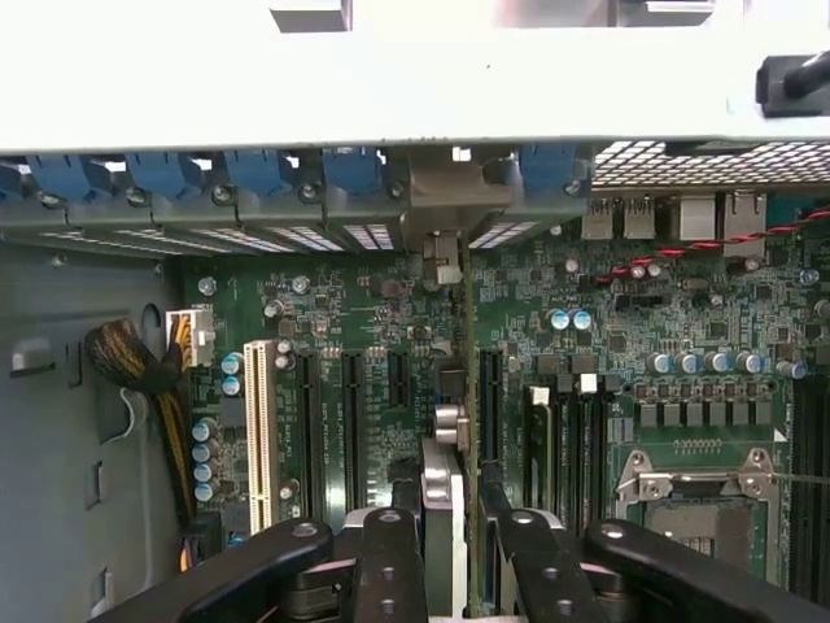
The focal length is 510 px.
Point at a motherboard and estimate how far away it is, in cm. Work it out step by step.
Position in the image: (636, 399)
Endpoints: (207, 367), (795, 407)
Apparent size = √((795 - 207)² + (407 - 367)²) = 589 px
Actual size ≈ 26.8 cm
Depth = focal length · actual size / apparent size = 510 · 26.8 / 589 = 23.2 cm
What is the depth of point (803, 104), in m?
0.08
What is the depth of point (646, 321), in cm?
22.9
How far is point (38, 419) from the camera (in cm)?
14.7
